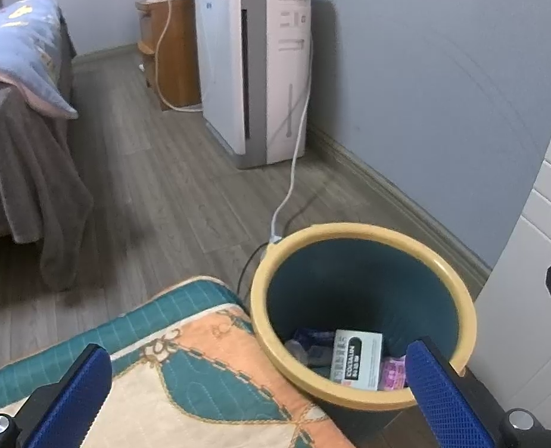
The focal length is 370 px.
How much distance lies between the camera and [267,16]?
861 millimetres

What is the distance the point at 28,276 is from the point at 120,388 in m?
0.610

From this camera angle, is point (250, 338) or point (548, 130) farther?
point (548, 130)

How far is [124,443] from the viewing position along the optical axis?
0.915ft

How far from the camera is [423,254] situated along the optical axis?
452mm

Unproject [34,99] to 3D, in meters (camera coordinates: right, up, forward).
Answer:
(-0.486, 0.261, 0.598)

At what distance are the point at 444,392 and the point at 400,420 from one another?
0.540 meters

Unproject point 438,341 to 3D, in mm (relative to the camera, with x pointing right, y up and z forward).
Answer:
(205, -144, 411)

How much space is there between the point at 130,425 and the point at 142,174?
0.921 metres

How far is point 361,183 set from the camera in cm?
103.1

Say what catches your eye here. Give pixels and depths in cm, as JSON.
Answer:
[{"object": "wood floor", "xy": [153, 207], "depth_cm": 96.3}, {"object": "white medicine box", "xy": [357, 360], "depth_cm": 48.9}, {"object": "trash bin", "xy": [463, 302], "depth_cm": 38.4}, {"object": "quilted cushion", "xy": [201, 445], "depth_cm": 28.2}]

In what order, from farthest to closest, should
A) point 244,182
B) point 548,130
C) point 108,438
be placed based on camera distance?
point 244,182
point 548,130
point 108,438

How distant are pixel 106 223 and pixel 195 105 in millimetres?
858

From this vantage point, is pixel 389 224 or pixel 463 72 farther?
pixel 389 224

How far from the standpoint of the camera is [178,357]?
1.153 ft

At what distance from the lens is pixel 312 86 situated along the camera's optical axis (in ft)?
3.686

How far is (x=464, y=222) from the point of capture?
73.0cm

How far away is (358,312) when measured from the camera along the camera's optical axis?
1.803 ft
